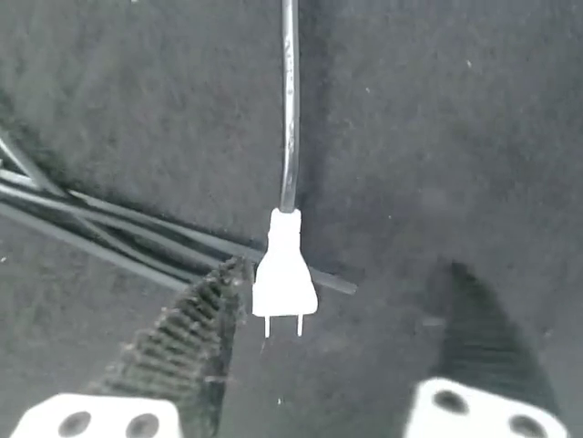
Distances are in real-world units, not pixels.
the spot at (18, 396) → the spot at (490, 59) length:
22.3 cm
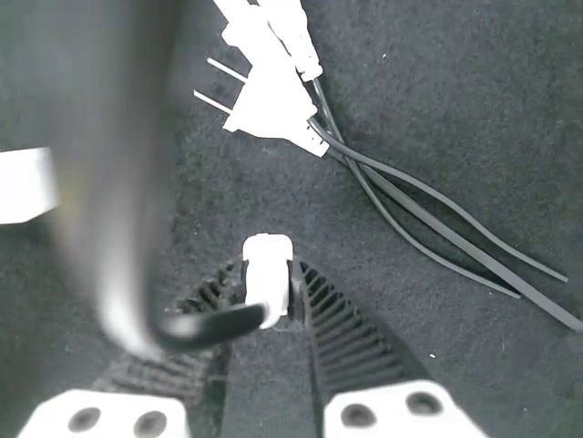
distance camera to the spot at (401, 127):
16.0 cm
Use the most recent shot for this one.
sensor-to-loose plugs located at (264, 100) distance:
15.1 cm
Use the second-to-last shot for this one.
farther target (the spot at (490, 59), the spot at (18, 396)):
the spot at (18, 396)
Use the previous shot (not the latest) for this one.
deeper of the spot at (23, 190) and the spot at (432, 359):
the spot at (432, 359)
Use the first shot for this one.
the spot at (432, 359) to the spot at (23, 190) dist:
17.5 cm
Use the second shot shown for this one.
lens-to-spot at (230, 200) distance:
16.8 cm
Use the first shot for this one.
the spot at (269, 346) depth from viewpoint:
17.2 cm
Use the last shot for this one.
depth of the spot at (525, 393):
19.2 cm
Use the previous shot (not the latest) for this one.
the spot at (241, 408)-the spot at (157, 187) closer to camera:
the spot at (157, 187)
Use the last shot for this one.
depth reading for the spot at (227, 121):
15.8 cm
